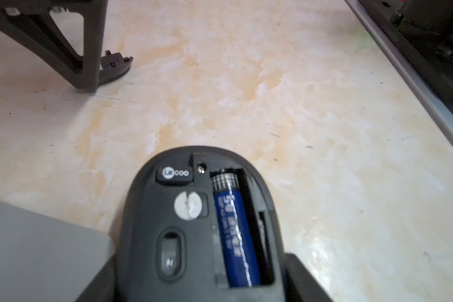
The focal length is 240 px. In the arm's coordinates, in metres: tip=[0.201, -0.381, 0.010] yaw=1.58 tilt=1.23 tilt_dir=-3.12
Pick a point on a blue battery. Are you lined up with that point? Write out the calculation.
Blue battery: pixel (241, 264)
Where the gripper would land if lowered vertically: (202, 269)
Error right in the image ≈ 0.013 m
Error up in the image ≈ -0.004 m
Image right, in the arm's axes = (cos(yaw), sin(yaw)) = (cos(1.58), sin(1.58)) = (-0.009, 1.000)
Image up, in the arm's axes = (-sin(yaw), cos(yaw)) = (-1.000, -0.009)
Move = error right · image right + error up · image up = 0.013 · (-0.009, 1.000) + (-0.004) · (-1.000, -0.009) = (0.004, 0.013) m
Goal = tip + move = (0.201, -0.381) + (0.004, 0.013) = (0.205, -0.368) m
Length of the move = √(0.004² + 0.013²) = 0.014 m
Lined up (within 0.02 m)? 0.014 < 0.02, so yes
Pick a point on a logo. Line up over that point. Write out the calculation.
Logo: pixel (169, 172)
Where the gripper would land if lowered vertically: (202, 269)
Error right in the image ≈ -0.012 m
Error up in the image ≈ 0.025 m
Image right, in the arm's axes = (cos(yaw), sin(yaw)) = (cos(1.58), sin(1.58)) = (-0.009, 1.000)
Image up, in the arm's axes = (-sin(yaw), cos(yaw)) = (-1.000, -0.009)
Move = error right · image right + error up · image up = -0.012 · (-0.009, 1.000) + 0.025 · (-1.000, -0.009) = (-0.025, -0.012) m
Goal = tip + move = (0.201, -0.381) + (-0.025, -0.012) = (0.176, -0.393) m
Length of the move = √((-0.025)² + (-0.012)²) = 0.028 m
Lined up already (within 0.02 m)? 0.028 ≥ 0.02, so no
